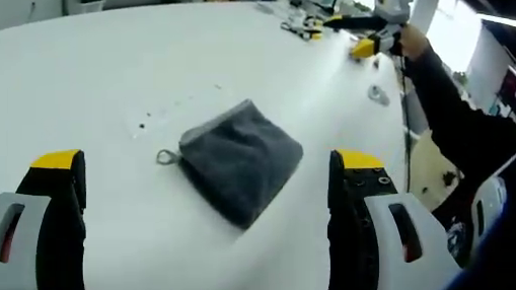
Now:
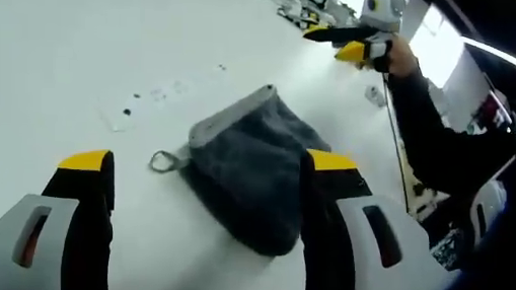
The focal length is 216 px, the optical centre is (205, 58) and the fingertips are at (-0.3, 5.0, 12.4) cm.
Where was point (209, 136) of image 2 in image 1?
[193, 138]
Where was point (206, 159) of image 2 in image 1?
[189, 152]
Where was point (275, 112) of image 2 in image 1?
[248, 119]
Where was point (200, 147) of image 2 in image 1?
[185, 147]
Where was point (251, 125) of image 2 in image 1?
[224, 130]
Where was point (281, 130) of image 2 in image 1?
[249, 132]
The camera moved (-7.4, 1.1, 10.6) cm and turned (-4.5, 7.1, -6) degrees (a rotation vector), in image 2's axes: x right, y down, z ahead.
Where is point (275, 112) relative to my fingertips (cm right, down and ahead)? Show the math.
Same point in image 1: (248, 119)
Lens distortion: small
Without the rotation = (248, 119) rotated by (4.5, -7.1, 6) degrees = (215, 103)
Shift in x = 215 - 275 = -60 px
Pixels from centre = 215 - 205 = 10 px
Depth = (focal length * move right - pixels from centre * move ahead) / shift = (216 * (-7.4) - 10 * 10.6) / (-60) = (-1598.4 - 106) / (-60) = -1704.4 / (-60) = 28.4 cm
Right of the camera: about 9.7 cm
Down from the camera: about 7.4 cm
Offset = (right, down, depth) - fingertips = (9.7, 7.4, 28.4) - (-0.3, 5.0, 12.4) = (10.0, 2.4, 16.0) cm
Between the fingers? no
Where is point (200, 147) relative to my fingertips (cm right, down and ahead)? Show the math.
Same point in image 1: (185, 147)
Lens distortion: small
Without the rotation = (185, 147) rotated by (4.5, -7.1, 6) degrees = (150, 126)
Shift in x = 150 - 200 = -50 px
Pixels from centre = 150 - 205 = -55 px
Depth = (focal length * move right - pixels from centre * move ahead) / shift = (216 * (-7.4) - (-55) * 10.6) / (-50) = (-1598.4 - (-583)) / (-50) = -1015.4 / (-50) = 20.3 cm
Right of the camera: about -0.6 cm
Down from the camera: about 8.9 cm
Offset = (right, down, depth) - fingertips = (-0.6, 8.9, 20.3) - (-0.3, 5.0, 12.4) = (-0.3, 3.9, 7.9) cm
Between the fingers? no
